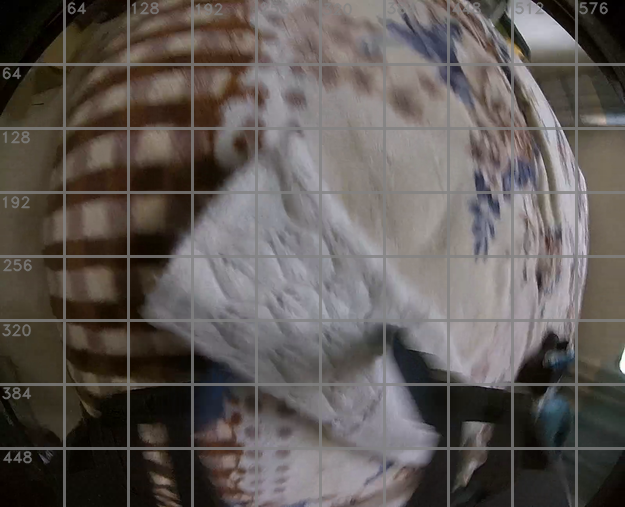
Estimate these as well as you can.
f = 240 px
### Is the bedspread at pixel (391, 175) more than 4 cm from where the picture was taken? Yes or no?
yes

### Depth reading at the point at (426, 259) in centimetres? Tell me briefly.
Close to 12 cm.

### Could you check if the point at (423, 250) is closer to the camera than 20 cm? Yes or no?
yes

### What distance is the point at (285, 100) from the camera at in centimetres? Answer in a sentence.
The point at (285, 100) sits about 8 cm away.

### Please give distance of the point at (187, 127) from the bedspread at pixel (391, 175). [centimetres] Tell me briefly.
About 9 cm apart.

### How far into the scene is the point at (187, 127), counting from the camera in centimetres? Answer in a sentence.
The depth is 7 cm.

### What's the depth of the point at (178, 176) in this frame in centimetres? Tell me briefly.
Depth: 7 cm.

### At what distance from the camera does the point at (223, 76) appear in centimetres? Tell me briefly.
Roughly 7 cm from the viewpoint.

